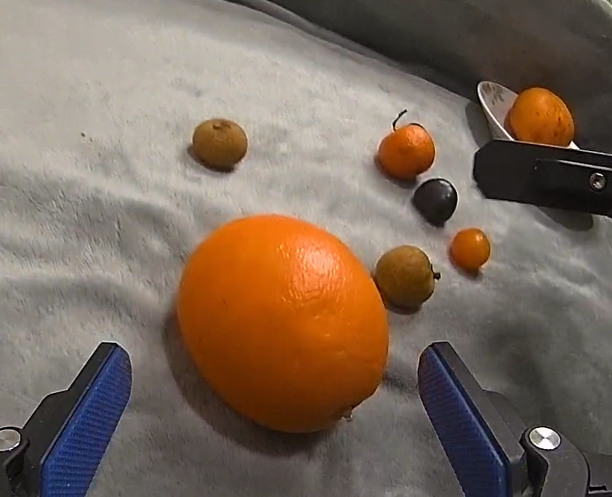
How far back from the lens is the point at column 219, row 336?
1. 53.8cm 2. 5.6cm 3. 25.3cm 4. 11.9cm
4
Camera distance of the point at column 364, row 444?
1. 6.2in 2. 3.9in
1
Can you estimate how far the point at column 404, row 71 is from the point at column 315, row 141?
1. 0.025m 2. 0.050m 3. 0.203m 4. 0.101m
3
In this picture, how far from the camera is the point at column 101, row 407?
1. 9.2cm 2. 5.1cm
1
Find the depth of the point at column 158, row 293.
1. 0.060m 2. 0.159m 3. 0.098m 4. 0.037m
2
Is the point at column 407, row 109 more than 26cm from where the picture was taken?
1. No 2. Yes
2
